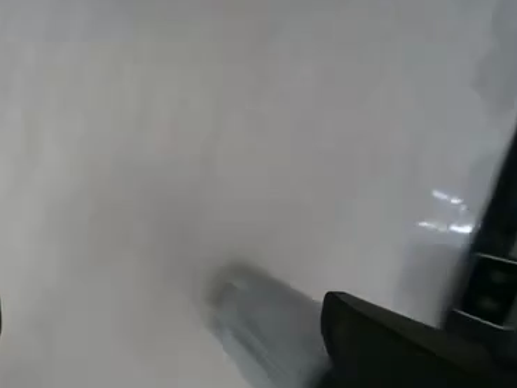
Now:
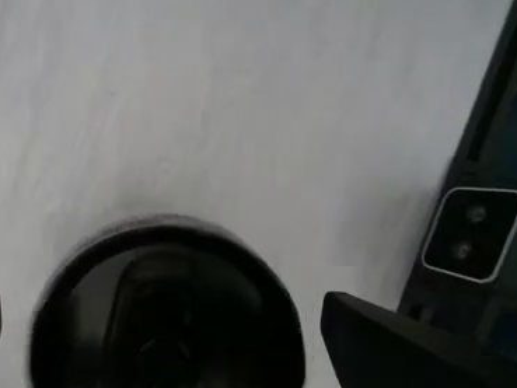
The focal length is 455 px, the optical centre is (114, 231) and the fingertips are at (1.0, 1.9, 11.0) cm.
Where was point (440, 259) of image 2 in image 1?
[469, 308]
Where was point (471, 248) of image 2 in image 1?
[492, 301]
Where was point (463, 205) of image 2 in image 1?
[487, 268]
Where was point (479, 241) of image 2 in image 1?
[500, 298]
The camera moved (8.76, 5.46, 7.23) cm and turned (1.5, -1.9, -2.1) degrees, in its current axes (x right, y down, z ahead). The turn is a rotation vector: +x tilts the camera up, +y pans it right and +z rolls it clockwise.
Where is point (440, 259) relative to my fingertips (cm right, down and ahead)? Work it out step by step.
In image 1: (469, 308)
Lens distortion: small
Corrected for the turn = (469, 308) rotated by (-1.5, 1.9, 2.1) degrees = (492, 336)
Disparity in y = 336 − 259 = 77 px
Pixels from centre = 336 − 231 = 105 px
Depth = (focal length × move down − pixels from centre × move ahead) ÷ disparity = (455 × 5.46 − 105 × 7.23) ÷ 77 = (2484.3 − 759.15) ÷ 77 = 1725.15 ÷ 77 = 22.4 cm
Right of the camera ≈ 16.3 cm
Down from the camera ≈ 1.4 cm
From the fingertips = (right, down, depth) − fingertips = (16.3, 1.4, 22.4) − (1.0, 1.9, 11.0) = (15.3, -0.5, 11.4) cm
Between the fingers? no
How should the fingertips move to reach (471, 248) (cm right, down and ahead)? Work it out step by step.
In image 1: (492, 301)
Lens distortion: small
Corrected for the turn = (492, 301) rotated by (-1.5, 1.9, 2.1) degrees = (517, 330)
Disparity in y = 330 − 248 = 82 px
Pixels from centre = 330 − 231 = 99 px
Depth = (focal length × move down − pixels from centre × move ahead) ÷ disparity = (455 × 5.46 − 99 × 7.23) ÷ 82 = (2484.3 − 715.77) ÷ 82 = 1768.53 ÷ 82 = 21.6 cm
Right of the camera ≈ 17.2 cm
Down from the camera ≈ 0.8 cm
From the fingertips = (right, down, depth) − fingertips = (17.2, 0.8, 21.6) − (1.0, 1.9, 11.0) = (16.2, -1.1, 10.6) cm
Between the fingers? no
